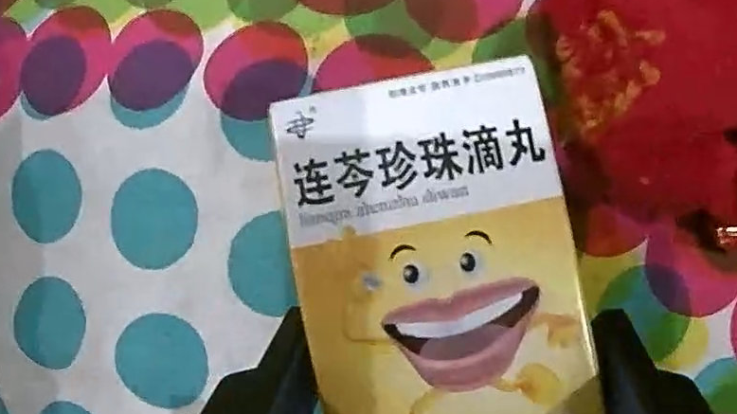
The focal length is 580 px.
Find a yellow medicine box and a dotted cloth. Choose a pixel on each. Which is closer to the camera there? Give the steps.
Yellow medicine box: pixel (438, 295), depth ≈ 10.0 cm
Dotted cloth: pixel (104, 284), depth ≈ 12.4 cm
Depths: 10.0 < 12.4
Closer to the camera: yellow medicine box
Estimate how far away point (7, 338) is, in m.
0.119
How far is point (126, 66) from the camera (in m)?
0.134
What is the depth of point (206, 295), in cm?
12.6
